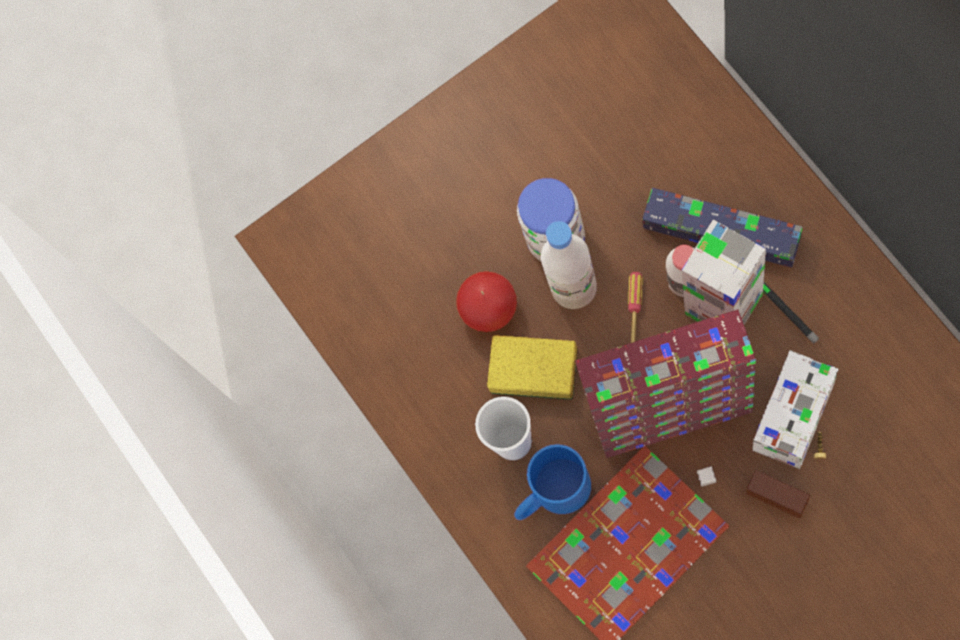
### Tell me the distance from the viewpoint to the pen seen at <790, 313>. Give it in m. A rough figure will do. Reply in plain English.
Roughly 2.4m.

### Tell me the distance from the viewpoint to the sponge seen at <532, 367>. Give it in m. A rough figure will do. Reply in plain English.
Roughly 2.4m.

### Tell me the distance from the viewpoint to the box seen at <794, 409>. Give it in m. A rough figure will do. Reply in plain English.
Roughly 2.3m.

